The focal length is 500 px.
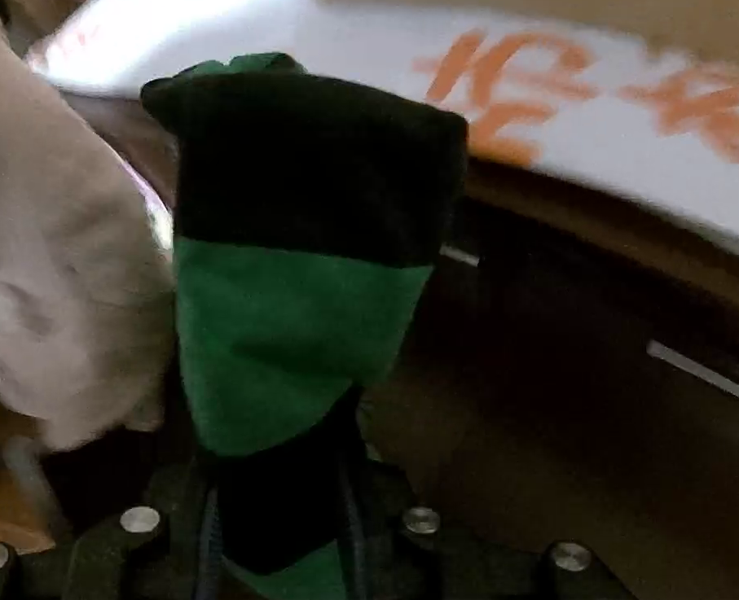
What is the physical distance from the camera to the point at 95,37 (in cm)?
33.7

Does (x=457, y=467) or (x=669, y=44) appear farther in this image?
(x=457, y=467)

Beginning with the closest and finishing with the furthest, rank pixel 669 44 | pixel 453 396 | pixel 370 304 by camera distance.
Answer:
pixel 370 304
pixel 669 44
pixel 453 396

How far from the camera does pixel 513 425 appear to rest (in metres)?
0.239

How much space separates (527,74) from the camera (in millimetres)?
133

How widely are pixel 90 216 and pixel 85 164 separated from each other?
0.046 feet

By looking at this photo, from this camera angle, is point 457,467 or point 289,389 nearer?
point 289,389

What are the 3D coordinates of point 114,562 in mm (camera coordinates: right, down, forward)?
(-37, 40, 62)

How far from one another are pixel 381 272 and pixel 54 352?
0.106 meters

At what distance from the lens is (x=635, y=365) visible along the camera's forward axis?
0.758 ft

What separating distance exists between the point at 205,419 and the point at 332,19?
0.174 metres

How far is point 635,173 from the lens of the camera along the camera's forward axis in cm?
10.3

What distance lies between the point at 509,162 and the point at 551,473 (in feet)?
0.539

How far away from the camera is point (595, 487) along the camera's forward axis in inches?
8.28

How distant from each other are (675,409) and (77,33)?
557 mm

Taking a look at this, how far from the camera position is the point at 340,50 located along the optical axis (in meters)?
0.171

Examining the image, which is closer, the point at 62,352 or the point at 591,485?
the point at 62,352

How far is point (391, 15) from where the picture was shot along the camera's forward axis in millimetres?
174

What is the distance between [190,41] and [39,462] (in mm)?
250

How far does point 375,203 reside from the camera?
0.077 meters

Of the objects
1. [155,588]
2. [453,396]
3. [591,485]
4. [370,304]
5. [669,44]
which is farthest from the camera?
[453,396]

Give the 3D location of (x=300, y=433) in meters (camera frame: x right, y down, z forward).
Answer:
(-0.013, 0.025, 0.092)

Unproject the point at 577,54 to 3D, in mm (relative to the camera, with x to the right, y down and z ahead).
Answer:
(66, -73, 131)
